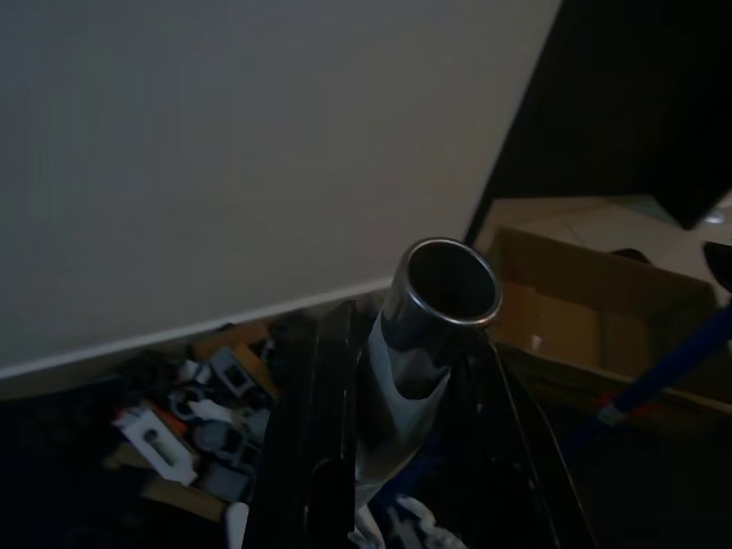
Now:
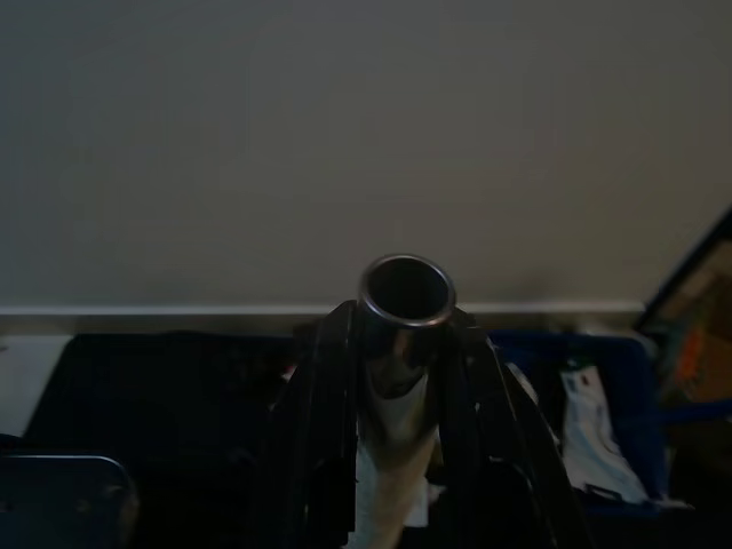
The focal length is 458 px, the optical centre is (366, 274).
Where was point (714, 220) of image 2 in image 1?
[483, 184]
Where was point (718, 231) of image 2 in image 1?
[489, 193]
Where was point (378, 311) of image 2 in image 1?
on the gripper
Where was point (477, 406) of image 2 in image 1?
on the gripper
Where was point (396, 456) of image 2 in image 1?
on the gripper
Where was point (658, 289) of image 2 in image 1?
hidden
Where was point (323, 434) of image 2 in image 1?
on the gripper
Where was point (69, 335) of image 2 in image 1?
out of view
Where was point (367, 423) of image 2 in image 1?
on the gripper
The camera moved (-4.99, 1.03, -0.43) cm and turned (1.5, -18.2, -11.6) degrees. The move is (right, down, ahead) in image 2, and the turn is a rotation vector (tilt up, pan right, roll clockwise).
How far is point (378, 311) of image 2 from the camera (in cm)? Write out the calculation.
In image 1: it moves with the camera, so can't triangulate
Depth by eye ~ 7.5 cm
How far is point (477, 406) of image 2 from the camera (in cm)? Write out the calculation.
In image 1: it moves with the camera, so can't triangulate
Depth by eye ~ 6.9 cm
